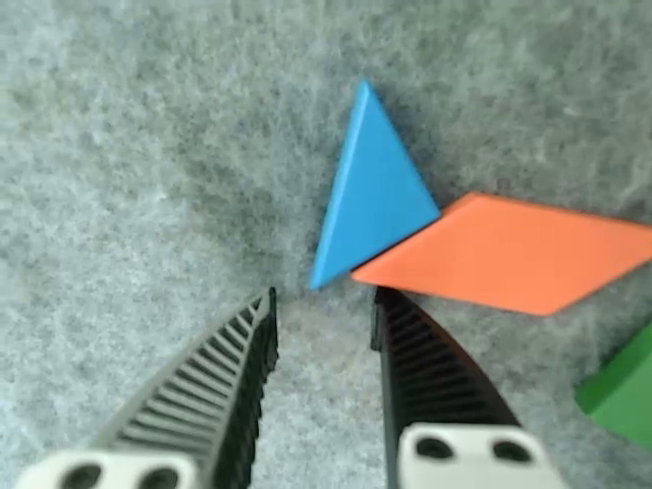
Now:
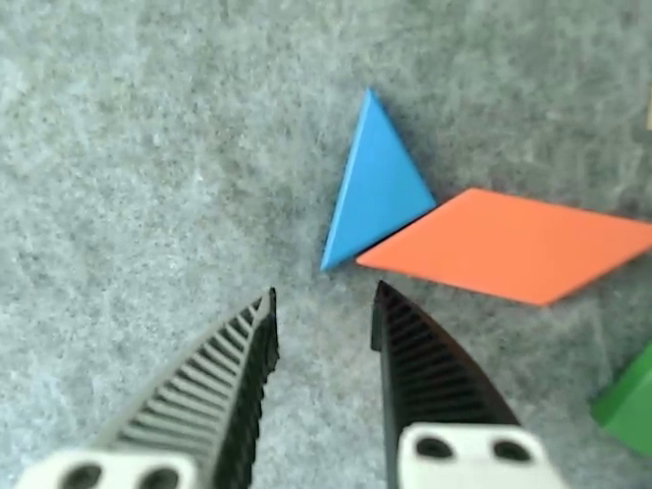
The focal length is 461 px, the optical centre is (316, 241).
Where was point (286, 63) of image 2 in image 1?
[259, 41]
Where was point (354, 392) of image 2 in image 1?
[345, 394]
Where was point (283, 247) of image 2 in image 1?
[264, 257]
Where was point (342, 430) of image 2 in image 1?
[334, 429]
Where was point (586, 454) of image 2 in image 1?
[563, 431]
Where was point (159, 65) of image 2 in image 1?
[89, 42]
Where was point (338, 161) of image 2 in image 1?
[327, 160]
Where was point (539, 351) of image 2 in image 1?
[530, 347]
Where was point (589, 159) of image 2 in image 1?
[602, 156]
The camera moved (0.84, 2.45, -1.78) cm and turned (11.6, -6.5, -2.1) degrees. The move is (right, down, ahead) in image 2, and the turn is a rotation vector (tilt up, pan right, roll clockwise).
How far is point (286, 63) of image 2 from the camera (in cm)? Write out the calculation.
In image 1: (259, 41)
Lens distortion: small
Corrected for the turn = (259, 41) rotated by (-11.6, 6.5, 2.1) degrees = (319, 144)
Shift in y = 144 - 63 = 81 px
Pixels from centre = 144 - 241 = -97 px
Depth = (focal length * move down - pixels from centre * move ahead) / shift = (461 * 2.45 - (-97) * (-1.78)) / 81 = (1129.45 - 172.66) / 81 = 956.79 / 81 = 11.8 cm
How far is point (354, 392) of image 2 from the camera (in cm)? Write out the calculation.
In image 1: (345, 394)
Lens distortion: small
Corrected for the turn = (345, 394) rotated by (-11.6, 6.5, 2.1) degrees = (396, 512)
Shift in y = 512 - 392 = 120 px
Pixels from centre = 512 - 241 = 271 px
Depth = (focal length * move down - pixels from centre * move ahead) / shift = (461 * 2.45 - 271 * (-1.78)) / 120 = (1129.45 - (-482.38)) / 120 = 1611.83 / 120 = 13.4 cm
